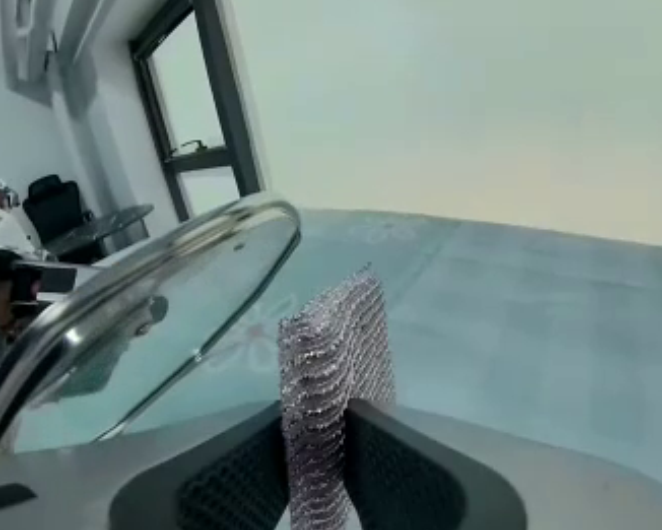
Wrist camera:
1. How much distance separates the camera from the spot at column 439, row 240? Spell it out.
Five hundred forty millimetres.
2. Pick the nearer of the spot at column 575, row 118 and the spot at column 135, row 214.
The spot at column 575, row 118.
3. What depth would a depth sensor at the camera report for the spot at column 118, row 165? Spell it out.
One thousand seven hundred seventy millimetres.
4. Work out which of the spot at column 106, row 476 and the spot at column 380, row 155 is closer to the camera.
The spot at column 106, row 476.
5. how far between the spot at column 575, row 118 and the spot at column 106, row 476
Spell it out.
Nine hundred forty-five millimetres.
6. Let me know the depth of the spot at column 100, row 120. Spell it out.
One thousand seven hundred three millimetres.
